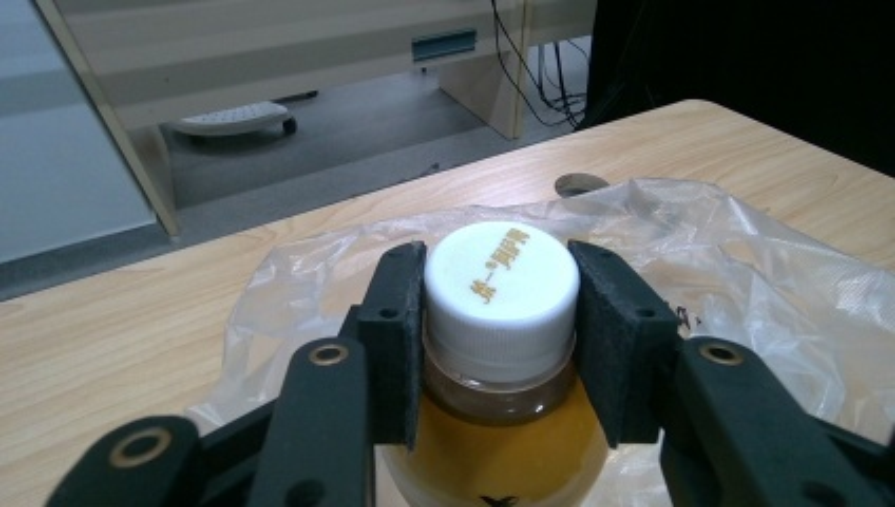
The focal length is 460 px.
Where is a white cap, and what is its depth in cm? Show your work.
Position in the image: (501, 269)
Edge pixels: (427, 303), (575, 303)
Apparent span = 575 - 427 = 148 px
True span ≈ 2.7 cm
Distance = focal length * true span / apparent span = 460 * 2.7 / 148 = 8.4 cm
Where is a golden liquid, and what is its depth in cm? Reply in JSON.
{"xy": [530, 463], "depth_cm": 8.3}
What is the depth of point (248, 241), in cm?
35.6
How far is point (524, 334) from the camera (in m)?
0.080
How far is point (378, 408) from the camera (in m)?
0.076
